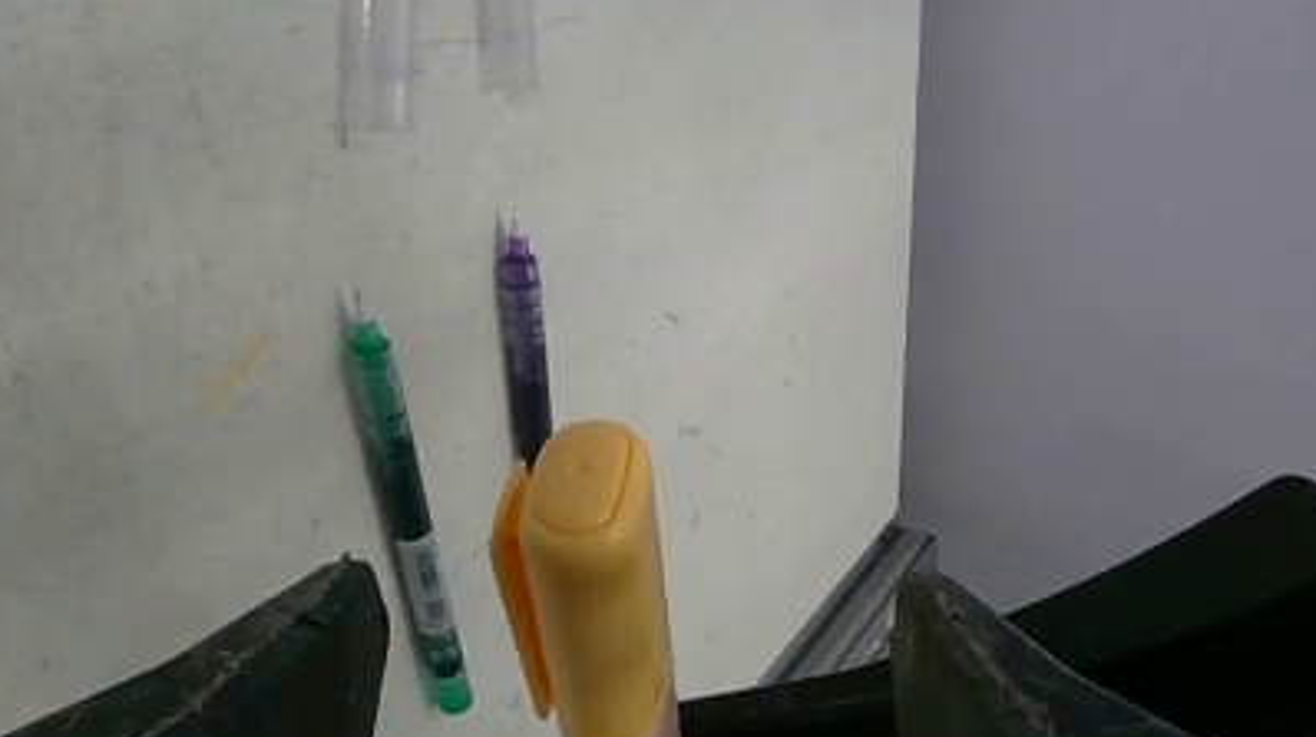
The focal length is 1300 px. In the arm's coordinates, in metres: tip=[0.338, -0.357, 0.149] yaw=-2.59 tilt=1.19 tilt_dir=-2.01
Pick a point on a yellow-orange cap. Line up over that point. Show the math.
Yellow-orange cap: pixel (576, 540)
Spot straight below the gripper: (588, 588)
Offset right in the picture ≈ -0.002 m
Offset up in the picture ≈ 0.007 m
Picture right, in the arm's axes = (cos(yaw), sin(yaw)) = (cos(-2.59), sin(-2.59)) = (-0.852, -0.524)
Picture up, in the arm's axes = (-sin(yaw), cos(yaw)) = (0.524, -0.852)
Move = offset right × picture right + offset up × picture up = -0.002 × (-0.852, -0.524) + 0.007 × (0.524, -0.852) = (0.005, -0.005) m
Goal = tip + move = (0.338, -0.357) + (0.005, -0.005) = (0.343, -0.362) m
Distance to move = √(0.005² + (-0.005)²) = 0.007 m
Lined up already (within 0.02 m)? 0.007 < 0.02, so yes
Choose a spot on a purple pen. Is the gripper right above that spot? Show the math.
Purple pen: pixel (517, 259)
Spot straight below the gripper: (588, 588)
Offset right in the picture ≈ 0.162 m (measured in the arm's xy plane; from this camera angle, the point appears left of the landing spot)
Offset up in the picture ≈ -0.001 m
Picture right, in the arm's axes = (cos(yaw), sin(yaw)) = (cos(-2.59), sin(-2.59)) = (-0.852, -0.524)
Picture up, in the arm's axes = (-sin(yaw), cos(yaw)) = (0.524, -0.852)
Move = offset right × picture right + offset up × picture up = 0.162 × (-0.852, -0.524) + (-0.001) × (0.524, -0.852) = (-0.139, -0.084) m
Goal = tip + move = (0.338, -0.357) + (-0.139, -0.084) = (0.199, -0.441) m
Distance to move = √((-0.139)² + (-0.084)²) = 0.162 m
Lined up (within 0.02 m)? 0.162 ≥ 0.02, so no
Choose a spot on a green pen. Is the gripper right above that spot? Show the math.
Green pen: pixel (368, 358)
Spot straight below the gripper: (588, 588)
Offset right in the picture ≈ 0.103 m (measured in the arm's xy plane; from this camera angle, the point appears left of the landing spot)
Offset up in the picture ≈ -0.013 m (measured in the arm's xy plane; from this camera angle, the point appears above the landing spot)
Picture right, in the arm's axes = (cos(yaw), sin(yaw)) = (cos(-2.59), sin(-2.59)) = (-0.852, -0.524)
Picture up, in the arm's axes = (-sin(yaw), cos(yaw)) = (0.524, -0.852)
Move = offset right × picture right + offset up × picture up = 0.103 × (-0.852, -0.524) + (-0.013) × (0.524, -0.852) = (-0.095, -0.043) m
Goal = tip + move = (0.338, -0.357) + (-0.095, -0.043) = (0.243, -0.400) m
Distance to move = √((-0.095)² + (-0.043)²) = 0.104 m
Lined up (within 0.02 m)? 0.104 ≥ 0.02, so no
